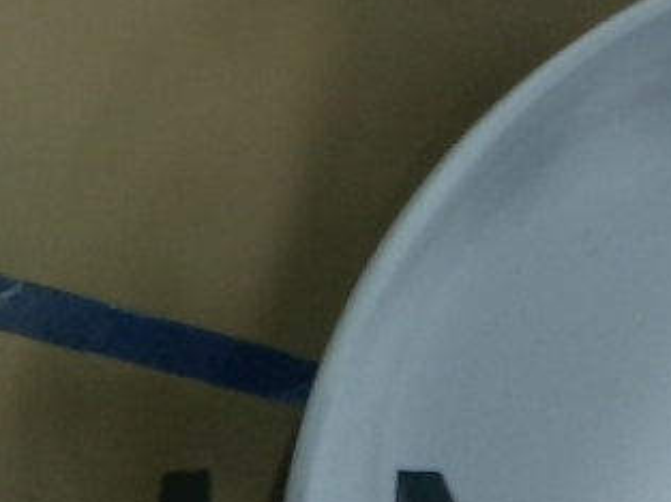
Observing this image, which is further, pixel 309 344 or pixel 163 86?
pixel 309 344

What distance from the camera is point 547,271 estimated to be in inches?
7.98

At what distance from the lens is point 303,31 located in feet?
0.604

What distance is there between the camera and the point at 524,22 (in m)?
0.197

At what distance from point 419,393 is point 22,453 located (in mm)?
76

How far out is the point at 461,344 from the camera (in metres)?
0.200

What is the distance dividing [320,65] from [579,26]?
0.054 m

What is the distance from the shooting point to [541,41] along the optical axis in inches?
7.85

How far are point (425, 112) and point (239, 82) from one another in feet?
0.124

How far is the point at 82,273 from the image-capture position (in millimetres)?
181

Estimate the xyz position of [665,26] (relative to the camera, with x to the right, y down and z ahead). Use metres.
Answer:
(0.060, -0.041, 0.186)

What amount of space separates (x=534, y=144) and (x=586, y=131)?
0.011 meters

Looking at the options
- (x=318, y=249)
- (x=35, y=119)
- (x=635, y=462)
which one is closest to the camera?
(x=35, y=119)

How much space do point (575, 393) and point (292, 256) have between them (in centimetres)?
6.5

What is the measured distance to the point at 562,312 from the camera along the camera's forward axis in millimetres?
206

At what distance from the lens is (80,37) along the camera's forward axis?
171 mm

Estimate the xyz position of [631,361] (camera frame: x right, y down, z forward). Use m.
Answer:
(0.060, 0.022, 0.213)

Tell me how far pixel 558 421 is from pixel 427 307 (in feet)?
0.131

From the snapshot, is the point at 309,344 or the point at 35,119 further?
the point at 309,344

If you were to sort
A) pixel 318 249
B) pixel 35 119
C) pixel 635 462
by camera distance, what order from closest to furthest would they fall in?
pixel 35 119
pixel 318 249
pixel 635 462

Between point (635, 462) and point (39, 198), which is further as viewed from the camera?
point (635, 462)

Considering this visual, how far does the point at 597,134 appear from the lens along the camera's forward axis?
19.5 cm

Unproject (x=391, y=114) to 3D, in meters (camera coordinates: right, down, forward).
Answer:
(0.011, -0.026, 0.193)
